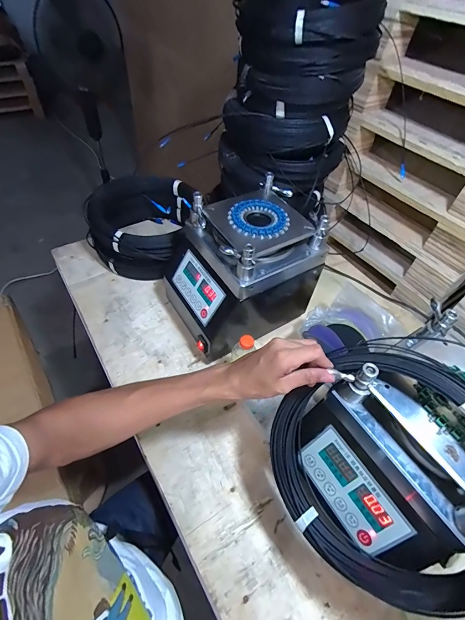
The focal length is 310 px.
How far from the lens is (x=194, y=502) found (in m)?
0.541

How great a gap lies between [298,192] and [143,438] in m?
0.733

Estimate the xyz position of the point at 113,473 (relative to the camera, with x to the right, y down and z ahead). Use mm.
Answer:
(-409, 562, 1078)

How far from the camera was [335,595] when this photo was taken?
0.477 metres

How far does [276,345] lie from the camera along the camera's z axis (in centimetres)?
39.6

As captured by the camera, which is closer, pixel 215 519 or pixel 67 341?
pixel 215 519

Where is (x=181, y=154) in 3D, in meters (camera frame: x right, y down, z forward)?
(-0.213, -0.646, 1.302)

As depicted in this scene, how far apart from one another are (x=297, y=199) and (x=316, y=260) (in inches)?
13.54

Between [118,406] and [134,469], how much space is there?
83.5cm

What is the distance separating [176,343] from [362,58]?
2.460 ft

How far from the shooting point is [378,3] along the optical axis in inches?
24.30

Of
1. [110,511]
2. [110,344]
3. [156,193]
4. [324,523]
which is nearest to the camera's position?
[324,523]

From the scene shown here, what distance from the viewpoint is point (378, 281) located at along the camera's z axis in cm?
108.8

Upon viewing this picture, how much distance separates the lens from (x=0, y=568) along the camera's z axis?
20.8 cm

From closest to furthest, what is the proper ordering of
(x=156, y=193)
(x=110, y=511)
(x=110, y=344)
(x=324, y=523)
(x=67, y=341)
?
1. (x=324, y=523)
2. (x=110, y=511)
3. (x=110, y=344)
4. (x=156, y=193)
5. (x=67, y=341)

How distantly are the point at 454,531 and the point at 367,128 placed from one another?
96.2 centimetres

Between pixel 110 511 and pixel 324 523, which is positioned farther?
pixel 110 511

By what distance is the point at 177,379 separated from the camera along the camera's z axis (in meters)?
0.437

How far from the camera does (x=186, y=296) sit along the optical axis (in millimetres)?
680

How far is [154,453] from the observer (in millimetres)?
589

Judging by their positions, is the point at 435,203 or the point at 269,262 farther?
the point at 435,203

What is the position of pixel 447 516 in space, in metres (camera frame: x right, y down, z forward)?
(0.238, 0.228, 0.346)

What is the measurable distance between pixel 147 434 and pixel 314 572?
1.178ft
